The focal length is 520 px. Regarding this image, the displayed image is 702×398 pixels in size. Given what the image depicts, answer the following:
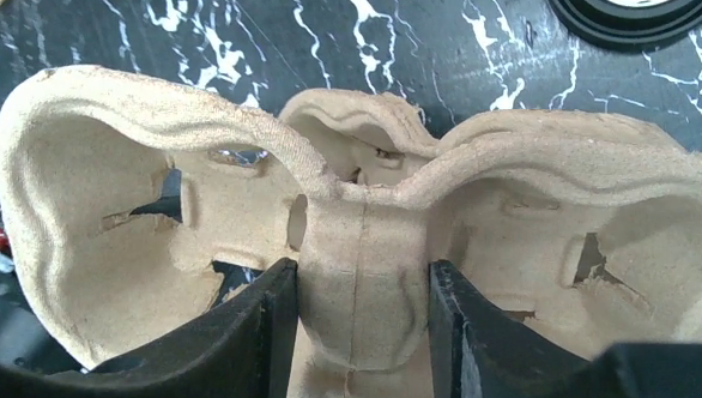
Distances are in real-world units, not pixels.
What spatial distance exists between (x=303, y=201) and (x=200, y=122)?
0.04m

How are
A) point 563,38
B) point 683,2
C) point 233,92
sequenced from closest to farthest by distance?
point 683,2, point 563,38, point 233,92

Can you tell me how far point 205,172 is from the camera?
15.7 cm

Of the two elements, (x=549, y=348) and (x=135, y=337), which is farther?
(x=135, y=337)

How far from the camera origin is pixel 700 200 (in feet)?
0.40

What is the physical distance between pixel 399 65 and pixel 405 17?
26 millimetres

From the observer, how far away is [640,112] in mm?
249

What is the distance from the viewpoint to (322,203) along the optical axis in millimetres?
133

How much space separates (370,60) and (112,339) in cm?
20.1

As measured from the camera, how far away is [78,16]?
1.266ft

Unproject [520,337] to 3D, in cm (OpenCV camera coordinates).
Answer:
(2.9, 2.3, 8.6)

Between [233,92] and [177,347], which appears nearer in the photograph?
[177,347]

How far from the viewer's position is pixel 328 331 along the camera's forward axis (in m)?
0.14

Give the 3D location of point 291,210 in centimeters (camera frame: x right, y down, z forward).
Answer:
(-1.7, 0.3, 15.7)

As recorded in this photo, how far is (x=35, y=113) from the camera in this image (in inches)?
5.40

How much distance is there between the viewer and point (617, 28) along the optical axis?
24.0cm

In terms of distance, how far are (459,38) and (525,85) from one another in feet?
0.14

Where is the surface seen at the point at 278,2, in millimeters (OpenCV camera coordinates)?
(-43, -119, 320)

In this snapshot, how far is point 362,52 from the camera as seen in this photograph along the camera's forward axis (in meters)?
0.30

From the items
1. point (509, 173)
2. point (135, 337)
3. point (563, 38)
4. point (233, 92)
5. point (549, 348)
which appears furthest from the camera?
point (233, 92)

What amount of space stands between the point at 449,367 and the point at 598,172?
64 mm
